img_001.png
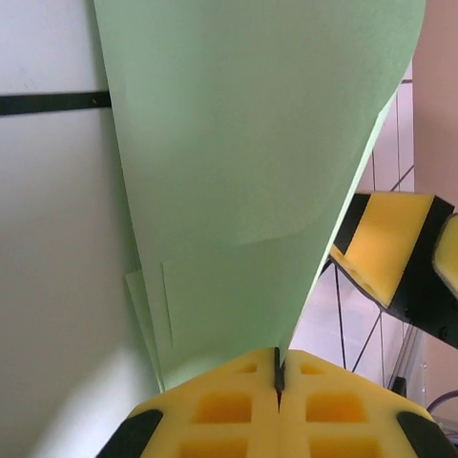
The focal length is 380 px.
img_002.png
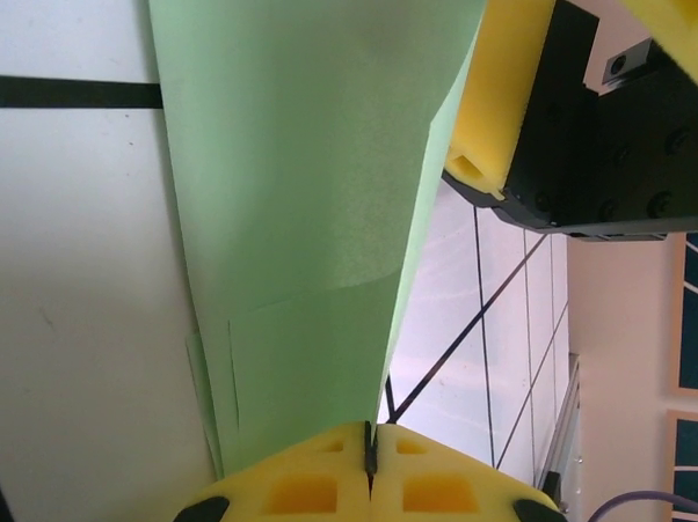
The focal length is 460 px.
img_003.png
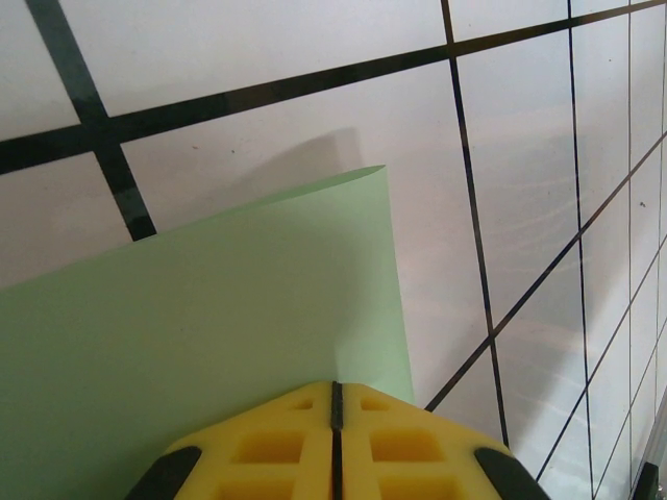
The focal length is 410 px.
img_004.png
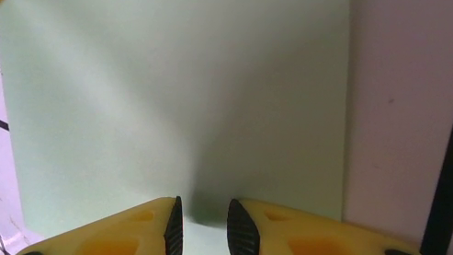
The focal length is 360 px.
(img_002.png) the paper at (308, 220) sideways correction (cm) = left: 1
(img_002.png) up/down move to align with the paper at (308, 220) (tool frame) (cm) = up: 5
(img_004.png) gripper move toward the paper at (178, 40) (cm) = left: 1, then up: 4, then forward: 1
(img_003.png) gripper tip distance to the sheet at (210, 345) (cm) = 4
